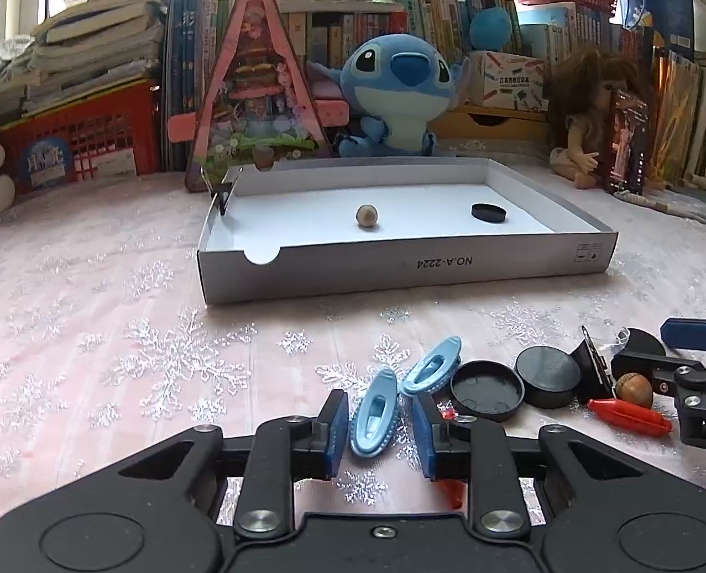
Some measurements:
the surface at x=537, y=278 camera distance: 27.5 cm.
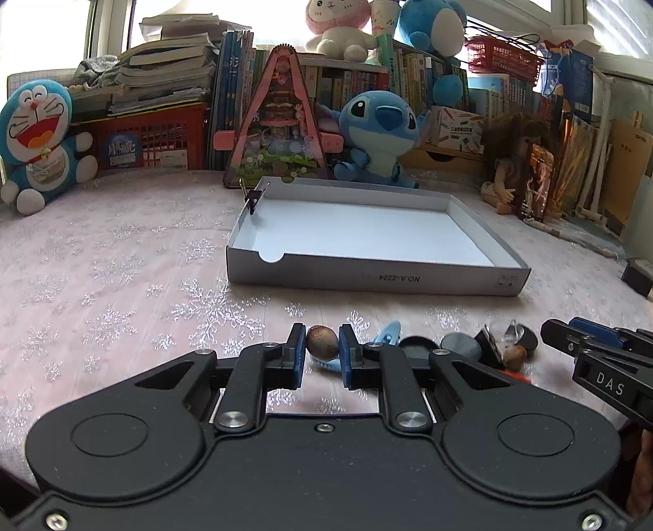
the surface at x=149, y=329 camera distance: 19.3 cm.
